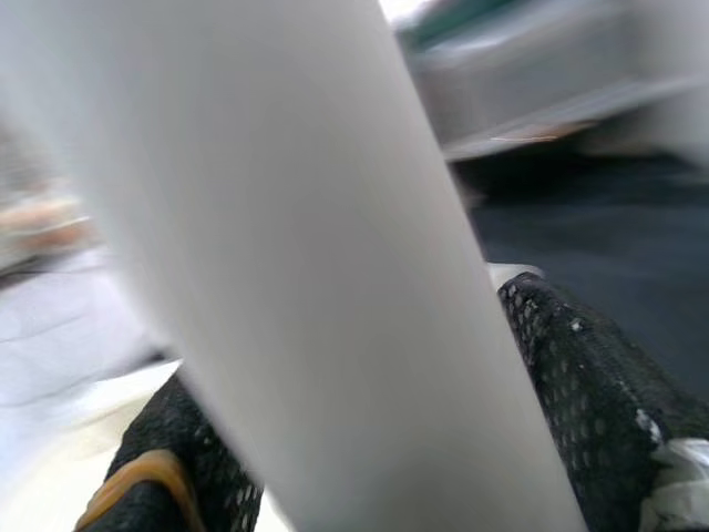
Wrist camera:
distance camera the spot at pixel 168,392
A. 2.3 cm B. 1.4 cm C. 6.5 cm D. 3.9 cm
C
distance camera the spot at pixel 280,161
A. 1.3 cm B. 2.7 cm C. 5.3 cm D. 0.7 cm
C
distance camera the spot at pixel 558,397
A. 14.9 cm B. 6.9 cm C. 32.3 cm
B
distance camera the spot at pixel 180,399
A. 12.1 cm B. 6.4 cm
B
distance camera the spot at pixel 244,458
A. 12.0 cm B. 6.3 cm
B
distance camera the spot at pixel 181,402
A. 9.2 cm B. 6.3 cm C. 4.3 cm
B
